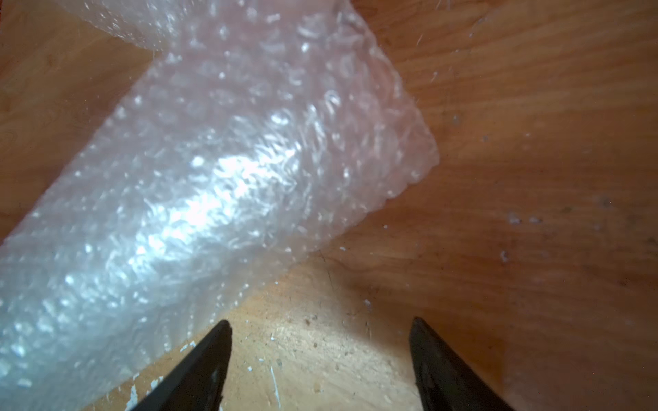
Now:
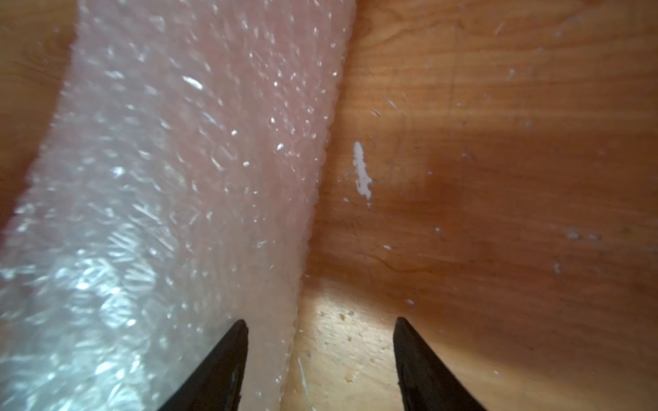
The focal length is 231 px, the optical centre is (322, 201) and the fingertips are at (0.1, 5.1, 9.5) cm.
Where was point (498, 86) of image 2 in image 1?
[425, 88]
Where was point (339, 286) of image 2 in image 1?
[302, 290]
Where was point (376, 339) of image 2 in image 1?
[339, 344]
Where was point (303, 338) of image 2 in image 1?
[274, 346]
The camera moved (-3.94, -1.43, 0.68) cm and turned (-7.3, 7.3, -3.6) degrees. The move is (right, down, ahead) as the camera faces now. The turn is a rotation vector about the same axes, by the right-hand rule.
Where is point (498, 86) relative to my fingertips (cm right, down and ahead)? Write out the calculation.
In image 1: (425, 88)
Lens distortion: small
Corrected for the turn = (425, 88) rotated by (7.3, -7.3, 3.6) degrees = (405, 62)
Disparity in x = 405 - 498 = -93 px
Pixels from centre = 405 - 322 = 83 px
Depth = (focal length · move right - pixels from centre · move ahead) / disparity = (231 · (-3.94) - 83 · 0.68) / (-93) = (-910.14 - 56.44) / (-93) = -966.58 / (-93) = 10.4 cm
Right of the camera ≈ 8.0 cm
Down from the camera ≈ -4.8 cm
Offset = (right, down, depth) - fingertips = (8.0, -4.8, 10.4) - (0.1, 5.1, 9.5) = (7.9, -9.9, 0.9) cm
Would the fingertips close on that exact spot? no
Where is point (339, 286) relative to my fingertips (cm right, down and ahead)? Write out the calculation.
In image 1: (302, 290)
Lens distortion: small
Corrected for the turn = (302, 290) rotated by (7.3, -7.3, 3.6) degrees = (269, 257)
Disparity in x = 269 - 339 = -70 px
Pixels from centre = 269 - 322 = -53 px
Depth = (focal length · move right - pixels from centre · move ahead) / disparity = (231 · (-3.94) - (-53) · 0.68) / (-70) = (-910.14 - (-36.04)) / (-70) = -874.1 / (-70) = 12.5 cm
Right of the camera ≈ 0.9 cm
Down from the camera ≈ 4.3 cm
Offset = (right, down, depth) - fingertips = (0.9, 4.3, 12.5) - (0.1, 5.1, 9.5) = (0.8, -0.8, 3.0) cm
Would the fingertips close on that exact spot? no
